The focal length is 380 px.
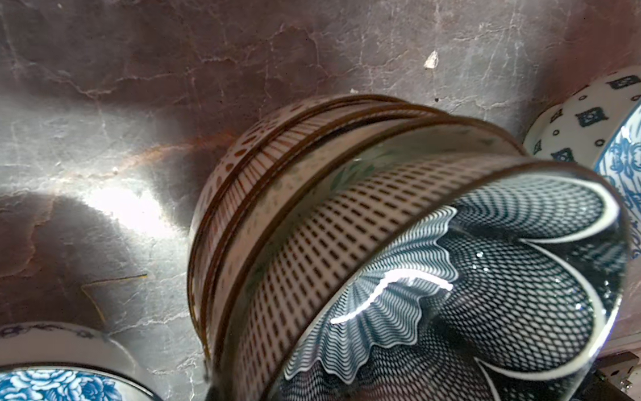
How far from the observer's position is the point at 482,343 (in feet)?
0.48

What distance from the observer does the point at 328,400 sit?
0.14 m

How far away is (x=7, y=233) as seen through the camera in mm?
132

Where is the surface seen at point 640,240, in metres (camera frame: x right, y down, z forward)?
(0.193, 0.022, 0.287)

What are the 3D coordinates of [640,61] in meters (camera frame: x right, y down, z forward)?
(0.211, -0.090, 0.307)

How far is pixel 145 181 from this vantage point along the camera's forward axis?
15.4cm

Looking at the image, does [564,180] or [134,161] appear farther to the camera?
[134,161]

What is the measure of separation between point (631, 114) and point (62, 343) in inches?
10.21

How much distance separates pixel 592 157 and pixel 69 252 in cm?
25.0

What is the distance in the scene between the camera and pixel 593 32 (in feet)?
0.88

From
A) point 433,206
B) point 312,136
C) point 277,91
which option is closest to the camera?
point 433,206

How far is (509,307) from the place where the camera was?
140 mm

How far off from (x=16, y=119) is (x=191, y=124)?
6.6 cm

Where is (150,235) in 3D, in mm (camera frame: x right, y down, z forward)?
(-78, 15, 165)

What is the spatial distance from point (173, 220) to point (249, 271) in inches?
3.97

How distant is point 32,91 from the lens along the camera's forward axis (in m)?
0.12

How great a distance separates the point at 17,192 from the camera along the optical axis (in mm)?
128

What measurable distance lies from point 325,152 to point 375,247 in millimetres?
28

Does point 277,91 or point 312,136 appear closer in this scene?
point 312,136

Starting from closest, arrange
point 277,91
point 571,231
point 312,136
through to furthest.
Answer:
1. point 312,136
2. point 571,231
3. point 277,91

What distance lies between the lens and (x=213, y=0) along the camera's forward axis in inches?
5.56

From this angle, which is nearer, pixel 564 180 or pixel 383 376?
pixel 564 180

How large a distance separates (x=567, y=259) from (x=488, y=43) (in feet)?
0.46
